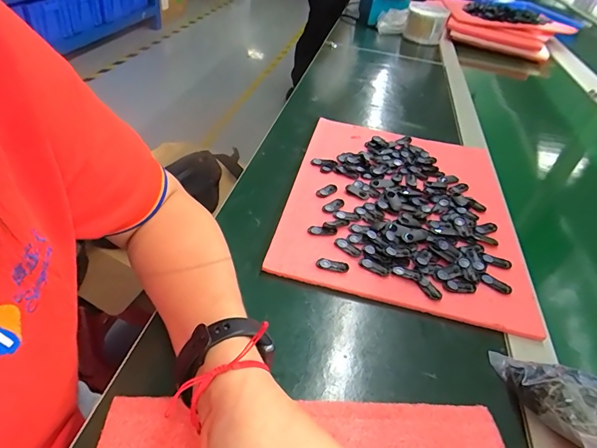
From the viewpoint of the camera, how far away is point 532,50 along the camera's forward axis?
1081 mm

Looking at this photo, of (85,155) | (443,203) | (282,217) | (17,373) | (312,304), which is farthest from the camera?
(443,203)

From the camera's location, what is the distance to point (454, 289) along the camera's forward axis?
37.3cm

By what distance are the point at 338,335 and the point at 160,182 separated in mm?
195

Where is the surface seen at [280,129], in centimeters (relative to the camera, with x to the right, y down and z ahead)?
(-2.9, -14.7, 61.0)

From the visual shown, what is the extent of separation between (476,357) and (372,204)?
0.20 m

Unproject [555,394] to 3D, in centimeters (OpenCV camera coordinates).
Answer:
(18.0, 11.9, 27.3)

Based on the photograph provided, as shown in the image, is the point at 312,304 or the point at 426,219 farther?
the point at 426,219

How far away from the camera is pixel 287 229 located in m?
0.41

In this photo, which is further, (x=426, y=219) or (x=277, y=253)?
(x=426, y=219)

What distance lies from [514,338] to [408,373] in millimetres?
112

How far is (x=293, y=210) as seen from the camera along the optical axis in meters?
0.44

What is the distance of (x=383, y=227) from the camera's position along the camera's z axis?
0.42 meters

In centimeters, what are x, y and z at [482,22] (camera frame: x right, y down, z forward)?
(55.4, -60.7, 117.3)

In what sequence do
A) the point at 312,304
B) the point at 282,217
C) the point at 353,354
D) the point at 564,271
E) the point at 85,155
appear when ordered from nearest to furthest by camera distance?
the point at 85,155 < the point at 353,354 < the point at 312,304 < the point at 282,217 < the point at 564,271

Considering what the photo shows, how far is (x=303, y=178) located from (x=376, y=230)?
12.6 centimetres

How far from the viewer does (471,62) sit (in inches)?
44.16

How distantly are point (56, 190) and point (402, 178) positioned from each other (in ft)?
1.30

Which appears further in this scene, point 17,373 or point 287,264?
point 287,264

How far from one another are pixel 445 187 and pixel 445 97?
33.2 cm

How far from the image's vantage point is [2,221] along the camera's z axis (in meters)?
0.19

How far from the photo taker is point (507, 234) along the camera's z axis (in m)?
0.45

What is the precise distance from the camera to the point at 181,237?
310 millimetres
